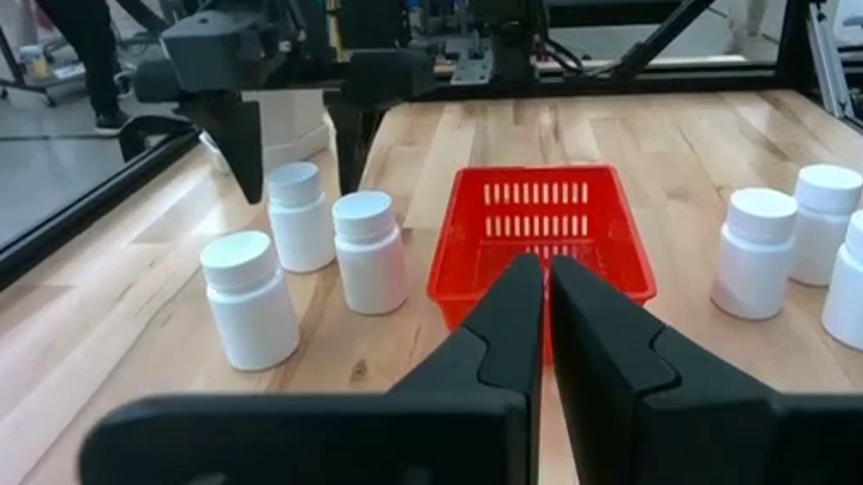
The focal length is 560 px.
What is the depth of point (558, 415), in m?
0.254
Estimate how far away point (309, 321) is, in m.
0.322
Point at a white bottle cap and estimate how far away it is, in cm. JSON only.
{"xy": [827, 185], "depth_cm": 27.6}
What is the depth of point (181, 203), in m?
0.458
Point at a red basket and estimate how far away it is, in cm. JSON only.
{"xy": [546, 211], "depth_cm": 35.9}
